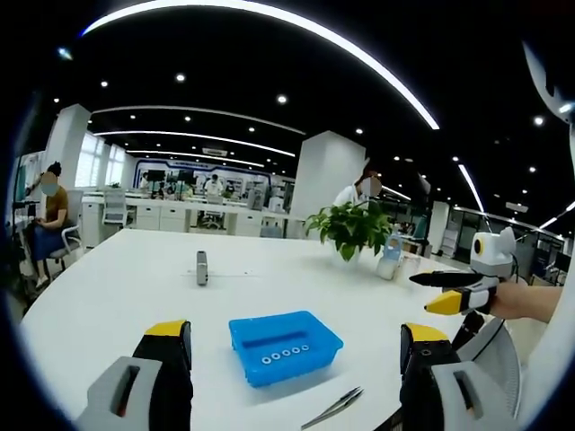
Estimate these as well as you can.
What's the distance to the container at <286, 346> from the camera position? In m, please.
The container at <286, 346> sits about 0.313 metres away.
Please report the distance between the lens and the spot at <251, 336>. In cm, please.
About 30.4 centimetres.
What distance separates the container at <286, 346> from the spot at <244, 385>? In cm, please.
Somewhere around 12.3 centimetres.
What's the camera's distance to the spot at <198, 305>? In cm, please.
Close to 37.7 centimetres.
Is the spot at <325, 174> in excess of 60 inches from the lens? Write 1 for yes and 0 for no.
1
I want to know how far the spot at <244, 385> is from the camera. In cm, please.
The depth is 20.4 centimetres.
